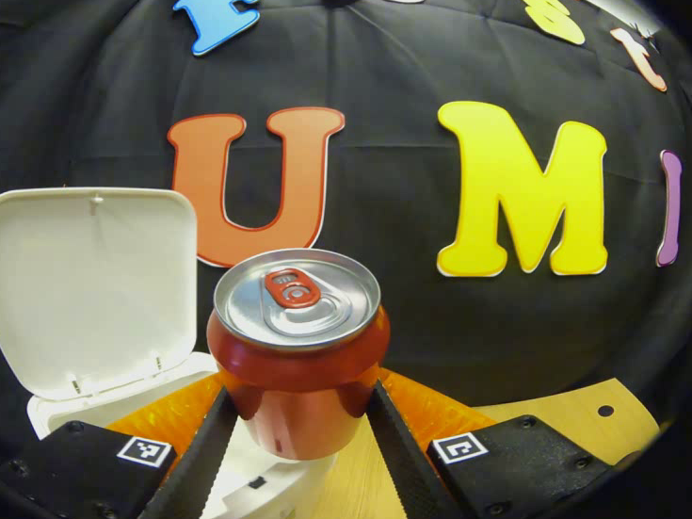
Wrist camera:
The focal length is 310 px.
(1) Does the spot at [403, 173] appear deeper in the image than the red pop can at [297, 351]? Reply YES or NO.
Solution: YES
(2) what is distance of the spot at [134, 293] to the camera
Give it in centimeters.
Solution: ~19.2 cm
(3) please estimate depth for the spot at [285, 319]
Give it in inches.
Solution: ~3.5 in
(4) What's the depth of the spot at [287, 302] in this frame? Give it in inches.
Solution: ~3.6 in
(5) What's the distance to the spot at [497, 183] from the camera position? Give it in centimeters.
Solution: ~39.7 cm
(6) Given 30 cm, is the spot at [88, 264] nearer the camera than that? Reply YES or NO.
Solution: YES
